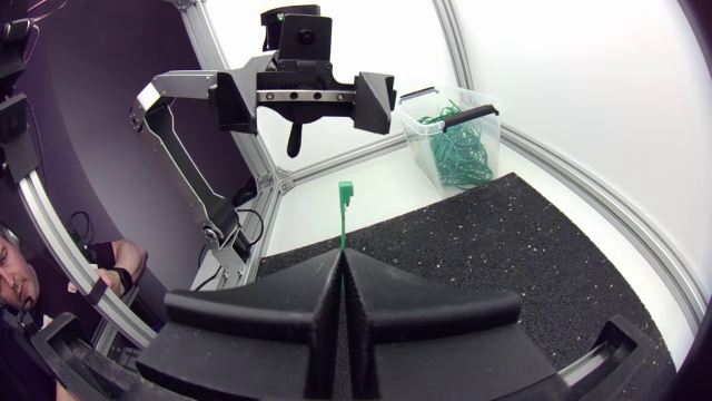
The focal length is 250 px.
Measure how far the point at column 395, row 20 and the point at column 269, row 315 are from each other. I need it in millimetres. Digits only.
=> 819
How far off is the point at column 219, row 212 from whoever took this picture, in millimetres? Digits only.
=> 448
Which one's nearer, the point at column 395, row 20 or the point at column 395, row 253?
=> point at column 395, row 253
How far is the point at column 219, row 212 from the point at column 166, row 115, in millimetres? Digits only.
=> 221
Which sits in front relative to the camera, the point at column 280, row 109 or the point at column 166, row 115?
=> point at column 280, row 109
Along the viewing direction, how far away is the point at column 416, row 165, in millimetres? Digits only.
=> 672
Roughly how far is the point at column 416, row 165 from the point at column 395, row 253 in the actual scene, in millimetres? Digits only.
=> 329
